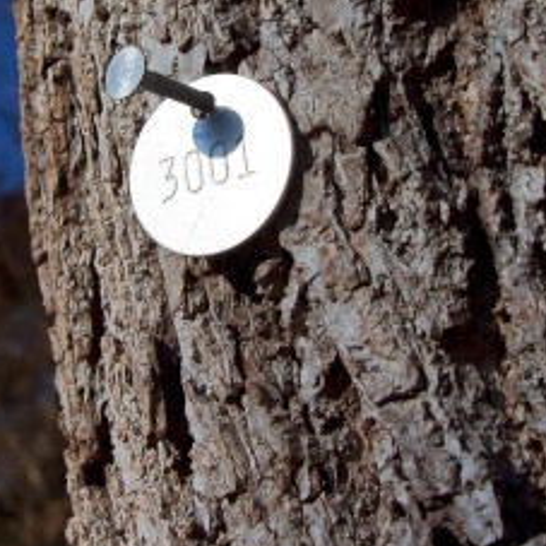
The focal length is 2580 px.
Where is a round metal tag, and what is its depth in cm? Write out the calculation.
Position in the image: (212, 167)
Endpoints: (157, 241), (268, 92)
Size in the image = √((268 - 157)² + (241 - 92)²) = 186 px
True size ≈ 3.1 cm
Depth = focal length × true size / size in the image = 2580 × 3.1 / 186 = 43.0 cm
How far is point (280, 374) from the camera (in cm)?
42.7
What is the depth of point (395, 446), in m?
0.415
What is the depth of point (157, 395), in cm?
44.1
